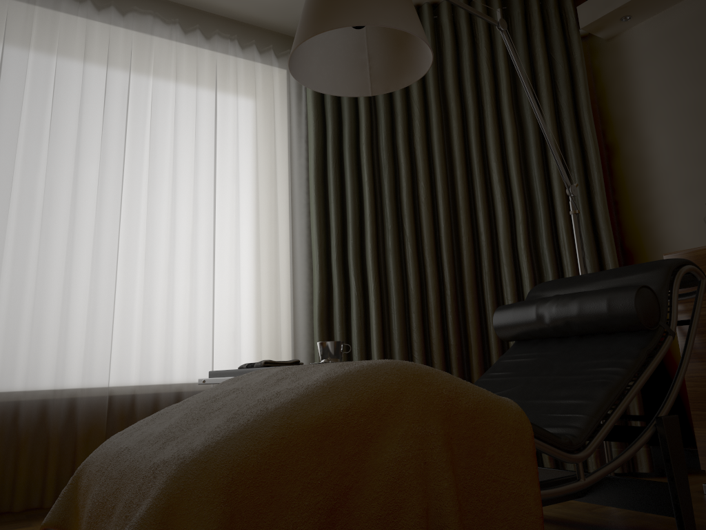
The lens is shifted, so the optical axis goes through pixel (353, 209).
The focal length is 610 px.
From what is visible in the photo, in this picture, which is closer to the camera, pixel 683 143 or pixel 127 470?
pixel 127 470

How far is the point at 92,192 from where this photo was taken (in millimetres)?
2763

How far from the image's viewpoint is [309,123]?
342 cm

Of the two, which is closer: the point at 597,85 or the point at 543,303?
the point at 543,303

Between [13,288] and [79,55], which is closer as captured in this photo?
[13,288]

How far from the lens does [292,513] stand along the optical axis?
1.00m

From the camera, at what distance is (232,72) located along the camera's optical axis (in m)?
3.31

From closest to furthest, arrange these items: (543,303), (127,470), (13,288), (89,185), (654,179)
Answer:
(127,470)
(543,303)
(13,288)
(89,185)
(654,179)

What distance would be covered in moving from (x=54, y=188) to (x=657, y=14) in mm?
3003

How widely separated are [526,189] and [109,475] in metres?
2.48

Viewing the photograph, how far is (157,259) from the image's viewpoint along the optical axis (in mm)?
2838

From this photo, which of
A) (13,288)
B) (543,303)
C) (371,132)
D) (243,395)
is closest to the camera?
(243,395)

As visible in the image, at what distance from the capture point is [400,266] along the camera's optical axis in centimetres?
309

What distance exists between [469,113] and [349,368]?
7.56 feet

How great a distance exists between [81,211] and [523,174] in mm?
2152

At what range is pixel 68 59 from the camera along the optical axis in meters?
2.84

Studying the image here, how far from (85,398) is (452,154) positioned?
208 centimetres

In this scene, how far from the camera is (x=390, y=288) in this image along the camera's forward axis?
306cm

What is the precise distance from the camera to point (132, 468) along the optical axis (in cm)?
110

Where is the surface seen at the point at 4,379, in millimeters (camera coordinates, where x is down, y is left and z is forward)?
(664, 1365, 2386)

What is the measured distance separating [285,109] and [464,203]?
1.14 metres

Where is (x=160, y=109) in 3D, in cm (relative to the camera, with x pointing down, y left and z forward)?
(-50, 96, 302)

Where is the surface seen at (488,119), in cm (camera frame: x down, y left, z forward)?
(-48, -71, 321)
